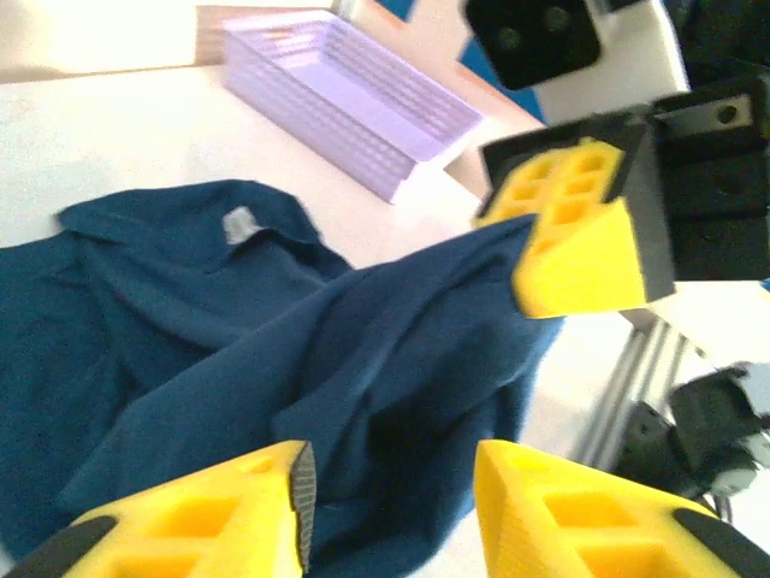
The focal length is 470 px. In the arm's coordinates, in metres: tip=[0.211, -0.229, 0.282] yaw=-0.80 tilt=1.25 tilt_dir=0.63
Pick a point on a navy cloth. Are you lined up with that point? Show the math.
Navy cloth: pixel (166, 349)
Going straight down, the gripper lands: below the picture
Error right in the picture ≈ -0.083 m
Error up in the picture ≈ 0.171 m
Picture right, in the arm's axes = (cos(yaw), sin(yaw)) = (cos(-0.80), sin(-0.80)) = (0.697, -0.717)
Picture up, in the arm's axes = (-sin(yaw), cos(yaw)) = (0.717, 0.697)
Move = error right × picture right + error up × picture up = -0.083 × (0.697, -0.717) + 0.171 × (0.717, 0.697) = (0.065, 0.179) m
Target = tip + move = (0.211, -0.229) + (0.065, 0.179) = (0.276, -0.050) m
Length of the move = √(0.065² + 0.179²) = 0.190 m
Lined up (within 0.02 m)? 0.190 ≥ 0.02, so no
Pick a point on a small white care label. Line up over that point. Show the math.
Small white care label: pixel (238, 223)
Going straight down, the gripper lands: below the picture
Error right in the picture ≈ -0.065 m
Error up in the picture ≈ 0.353 m
Picture right, in the arm's axes = (cos(yaw), sin(yaw)) = (cos(-0.80), sin(-0.80)) = (0.697, -0.717)
Picture up, in the arm's axes = (-sin(yaw), cos(yaw)) = (0.717, 0.697)
Move = error right × picture right + error up × picture up = -0.065 × (0.697, -0.717) + 0.353 × (0.717, 0.697) = (0.208, 0.293) m
Target = tip + move = (0.211, -0.229) + (0.208, 0.293) = (0.419, 0.064) m
Length of the move = √(0.208² + 0.293²) = 0.359 m
Already lined up (within 0.02 m)? 0.359 ≥ 0.02, so no
